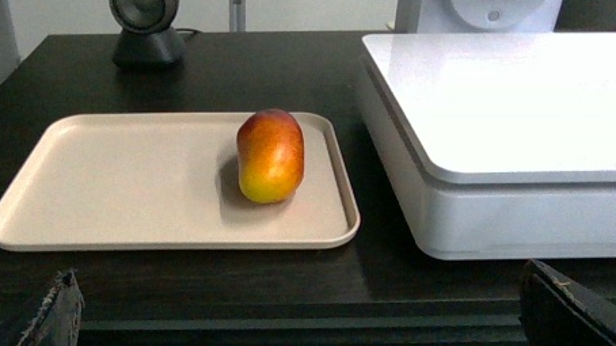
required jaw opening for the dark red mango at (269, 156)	5.8 cm
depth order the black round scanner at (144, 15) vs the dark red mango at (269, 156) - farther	the black round scanner
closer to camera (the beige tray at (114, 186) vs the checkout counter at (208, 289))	the checkout counter
